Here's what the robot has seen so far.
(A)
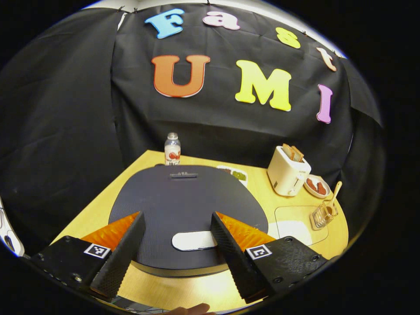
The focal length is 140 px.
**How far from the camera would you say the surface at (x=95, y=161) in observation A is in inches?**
By my estimate, the surface at (x=95, y=161) in observation A is 23.5 in from the camera.

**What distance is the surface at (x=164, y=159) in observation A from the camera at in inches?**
Relative to the camera, the surface at (x=164, y=159) in observation A sits at a depth of 25.3 in.

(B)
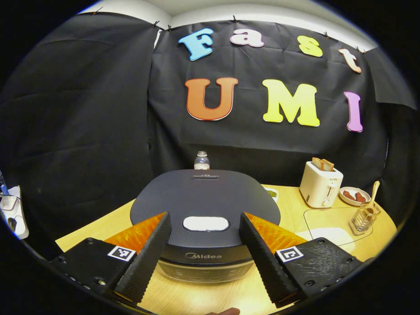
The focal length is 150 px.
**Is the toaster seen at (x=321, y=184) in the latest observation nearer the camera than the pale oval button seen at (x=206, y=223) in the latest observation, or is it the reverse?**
From the camera's viewpoint, the closer of the toaster seen at (x=321, y=184) in the latest observation and the pale oval button seen at (x=206, y=223) in the latest observation is the pale oval button.

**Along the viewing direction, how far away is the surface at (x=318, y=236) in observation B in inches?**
The distance between the lens and the surface at (x=318, y=236) in observation B is 10.1 in.

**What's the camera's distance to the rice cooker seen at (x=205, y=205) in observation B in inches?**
The estimated depth of the rice cooker seen at (x=205, y=205) in observation B from the camera is 6.9 in.

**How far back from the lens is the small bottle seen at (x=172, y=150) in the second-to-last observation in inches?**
The small bottle seen at (x=172, y=150) in the second-to-last observation lies at roughly 19.7 in from the camera.

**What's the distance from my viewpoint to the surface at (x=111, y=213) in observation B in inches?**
The camera's distance to the surface at (x=111, y=213) in observation B comes out to 14.1 in.

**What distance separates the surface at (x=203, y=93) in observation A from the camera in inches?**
The depth of the surface at (x=203, y=93) in observation A is 24.5 in.

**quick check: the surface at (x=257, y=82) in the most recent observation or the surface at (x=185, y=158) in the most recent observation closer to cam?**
Comparing the surface at (x=257, y=82) in the most recent observation and the surface at (x=185, y=158) in the most recent observation, the smaller distance from the camera belongs to the surface at (x=257, y=82) in the most recent observation.

